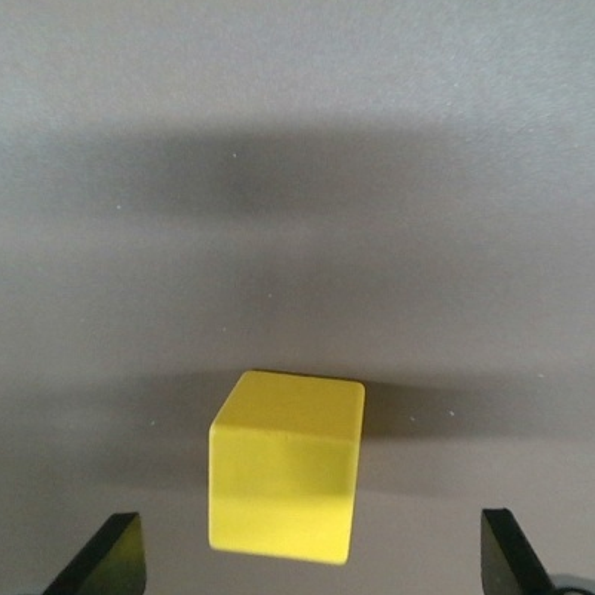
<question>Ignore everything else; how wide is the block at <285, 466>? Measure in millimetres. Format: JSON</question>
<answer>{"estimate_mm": 52}</answer>
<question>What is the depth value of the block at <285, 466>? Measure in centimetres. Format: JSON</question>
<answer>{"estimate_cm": 19.6}</answer>
